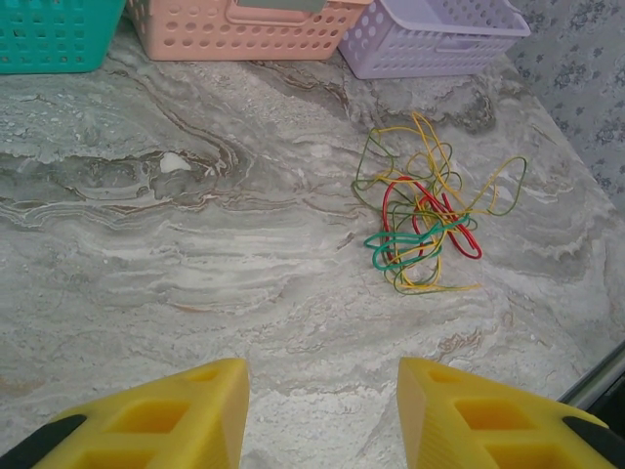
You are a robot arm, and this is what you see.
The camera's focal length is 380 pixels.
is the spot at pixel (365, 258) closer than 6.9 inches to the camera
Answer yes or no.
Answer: no
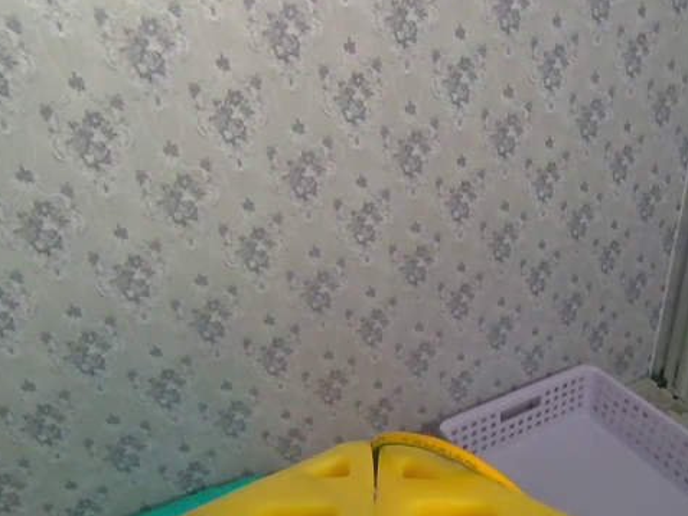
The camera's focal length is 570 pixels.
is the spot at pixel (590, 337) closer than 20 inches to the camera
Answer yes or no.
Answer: no
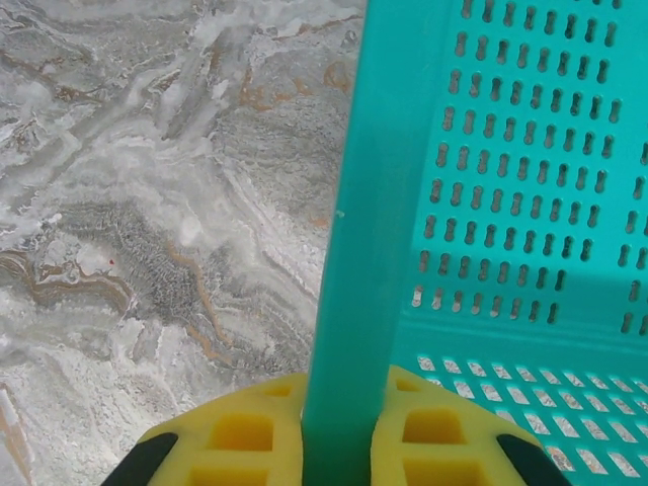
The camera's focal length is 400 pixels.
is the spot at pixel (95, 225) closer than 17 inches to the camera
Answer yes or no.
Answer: yes
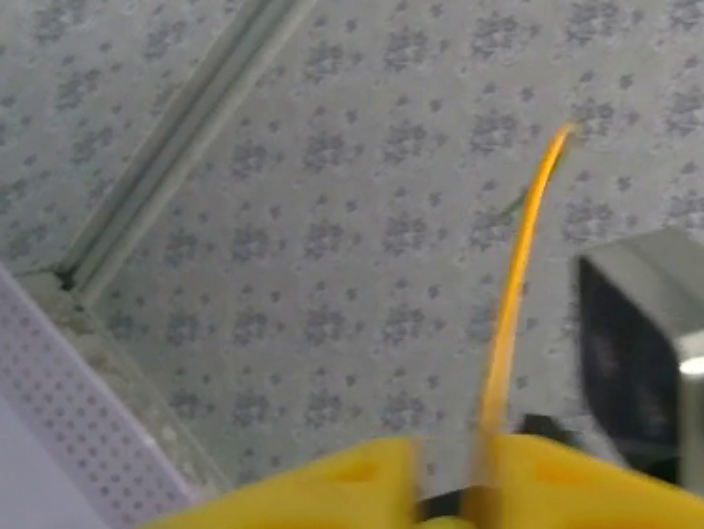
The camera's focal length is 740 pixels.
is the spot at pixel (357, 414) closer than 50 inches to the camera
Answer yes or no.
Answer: yes
